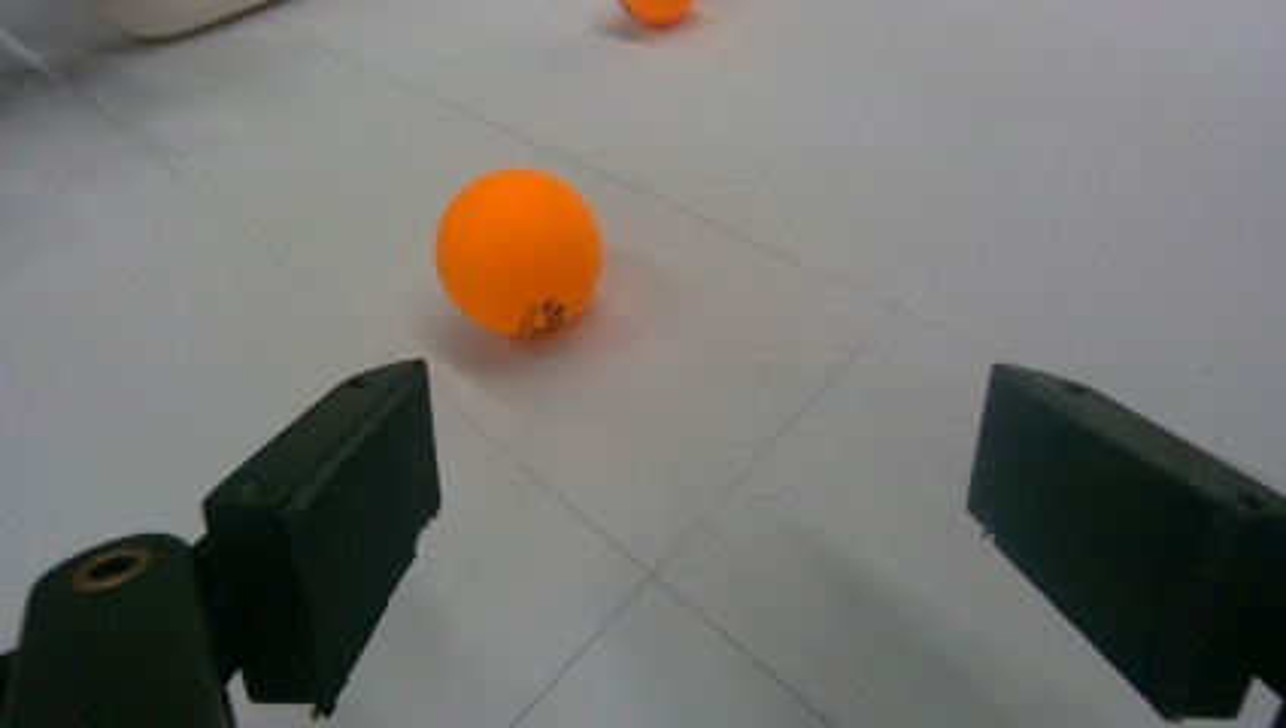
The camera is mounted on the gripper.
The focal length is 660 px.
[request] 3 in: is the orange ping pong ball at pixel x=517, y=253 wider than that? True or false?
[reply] False
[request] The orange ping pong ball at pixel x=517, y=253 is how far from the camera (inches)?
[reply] 5.7
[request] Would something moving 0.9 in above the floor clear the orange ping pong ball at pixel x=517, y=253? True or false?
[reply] False
